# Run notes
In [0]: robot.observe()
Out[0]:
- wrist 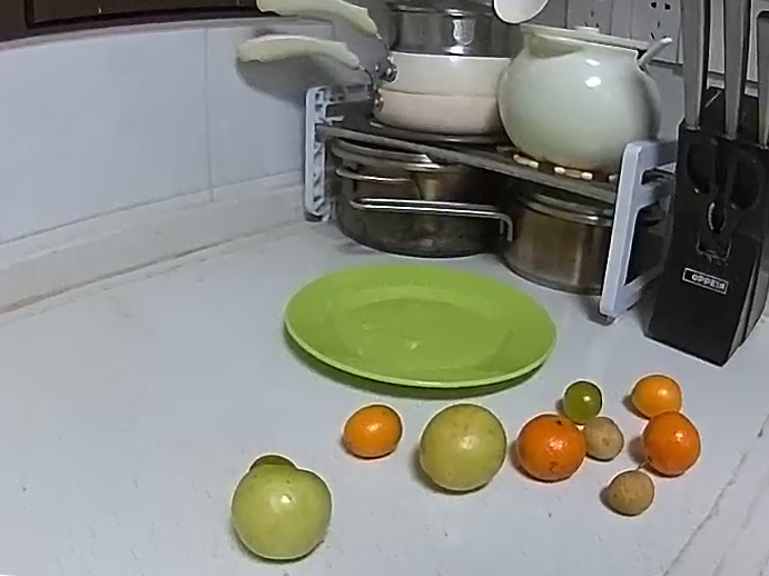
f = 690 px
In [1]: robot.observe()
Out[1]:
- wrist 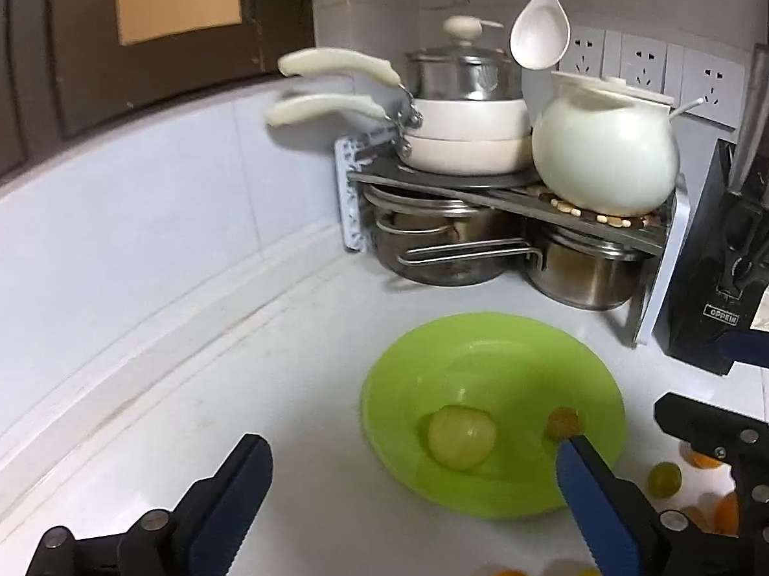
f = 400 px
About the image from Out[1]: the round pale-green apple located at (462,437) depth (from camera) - 26 centimeters
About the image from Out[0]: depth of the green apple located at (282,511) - 33 centimeters
